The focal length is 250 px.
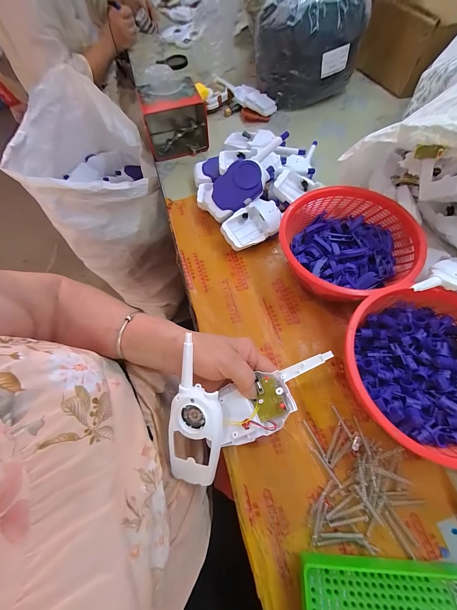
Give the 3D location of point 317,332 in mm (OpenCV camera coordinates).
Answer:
(127, 39, 358)

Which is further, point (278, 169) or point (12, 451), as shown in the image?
point (278, 169)

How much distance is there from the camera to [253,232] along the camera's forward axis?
419mm

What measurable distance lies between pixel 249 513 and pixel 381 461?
0.157m

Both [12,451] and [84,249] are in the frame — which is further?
[84,249]

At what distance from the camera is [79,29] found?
2.288 ft

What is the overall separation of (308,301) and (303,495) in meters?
0.240

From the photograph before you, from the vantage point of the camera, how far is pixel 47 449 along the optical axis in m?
0.177

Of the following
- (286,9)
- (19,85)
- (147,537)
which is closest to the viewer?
(147,537)

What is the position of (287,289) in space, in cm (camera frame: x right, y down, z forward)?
(9.2, -2.5, 39.4)

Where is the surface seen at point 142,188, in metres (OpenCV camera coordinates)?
(-0.189, -0.255, 0.552)

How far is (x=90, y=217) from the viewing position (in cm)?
55.3

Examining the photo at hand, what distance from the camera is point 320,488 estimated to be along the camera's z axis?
0.278 meters

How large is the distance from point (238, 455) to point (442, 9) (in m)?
0.964

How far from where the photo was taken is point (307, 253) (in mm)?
380

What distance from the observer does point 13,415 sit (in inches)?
6.76

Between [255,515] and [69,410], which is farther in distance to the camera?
[255,515]

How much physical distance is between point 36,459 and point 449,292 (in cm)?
41.9

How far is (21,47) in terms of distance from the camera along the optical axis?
2.110 ft

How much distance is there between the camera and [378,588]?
234 mm

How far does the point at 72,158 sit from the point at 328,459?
86.6cm

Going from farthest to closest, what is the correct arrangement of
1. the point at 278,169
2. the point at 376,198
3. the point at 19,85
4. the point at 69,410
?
the point at 19,85
the point at 278,169
the point at 376,198
the point at 69,410

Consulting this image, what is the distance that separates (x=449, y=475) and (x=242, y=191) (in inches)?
17.81
